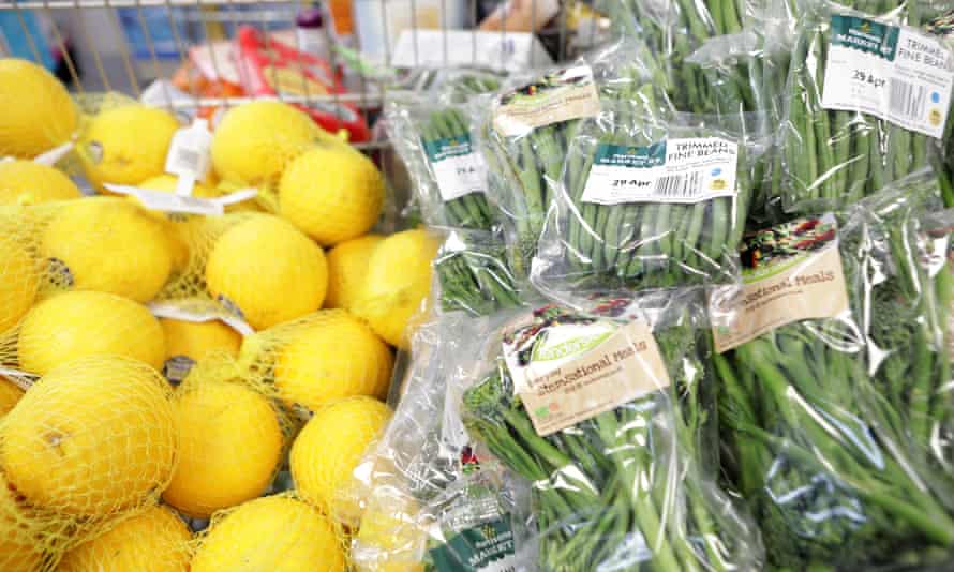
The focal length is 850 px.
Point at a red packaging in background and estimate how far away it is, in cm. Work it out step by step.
Location: (296, 80)
Edges: (235, 40), (370, 132)
Size in pixels = sqrt((370 - 235)**2 + (132 - 40)**2) = 163 px
Physical size ~ 23.6 cm
Distance from the camera = focal length * physical size / size in pixels = 850 * 23.6 / 163 = 123.1 cm
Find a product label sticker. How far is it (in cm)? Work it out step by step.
Location: (580, 366)
Edges: (509, 371), (661, 362)
Size in pixels = sqrt((661 - 509)**2 + (371 - 362)**2) = 152 px
Physical size ~ 9.6 cm
Distance from the camera = focal length * physical size / size in pixels = 850 * 9.6 / 152 = 53.7 cm
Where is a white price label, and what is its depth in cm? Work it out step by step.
Location: (662, 171)
Edges: (586, 179), (736, 165)
Size in pixels = sqrt((736 - 586)**2 + (179 - 165)**2) = 151 px
Physical size ~ 10.5 cm
Distance from the camera = focal length * physical size / size in pixels = 850 * 10.5 / 151 = 59.1 cm
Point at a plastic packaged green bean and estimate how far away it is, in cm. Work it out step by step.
Location: (650, 202)
Edges: (532, 275), (763, 130)
Size in pixels = sqrt((763 - 532)**2 + (275 - 130)**2) = 273 px
Physical size ~ 19.0 cm
Distance from the camera = focal length * physical size / size in pixels = 850 * 19.0 / 273 = 59.2 cm
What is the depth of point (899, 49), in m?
0.605
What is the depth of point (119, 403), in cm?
61.2
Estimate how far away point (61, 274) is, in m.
0.769
